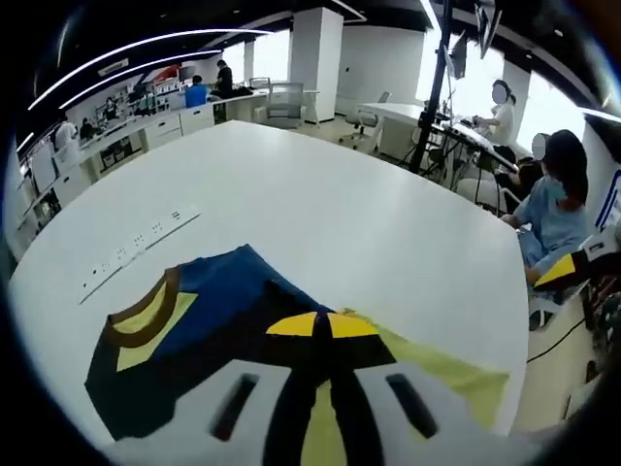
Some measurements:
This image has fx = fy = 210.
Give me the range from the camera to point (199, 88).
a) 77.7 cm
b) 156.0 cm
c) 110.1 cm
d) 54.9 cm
b)
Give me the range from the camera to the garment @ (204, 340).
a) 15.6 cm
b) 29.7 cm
a)
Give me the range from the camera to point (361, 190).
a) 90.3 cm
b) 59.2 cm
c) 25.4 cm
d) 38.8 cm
d)
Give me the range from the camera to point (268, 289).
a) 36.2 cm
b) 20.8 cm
b)
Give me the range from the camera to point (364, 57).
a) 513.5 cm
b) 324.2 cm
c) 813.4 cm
b)
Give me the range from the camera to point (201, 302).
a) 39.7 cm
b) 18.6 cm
b)
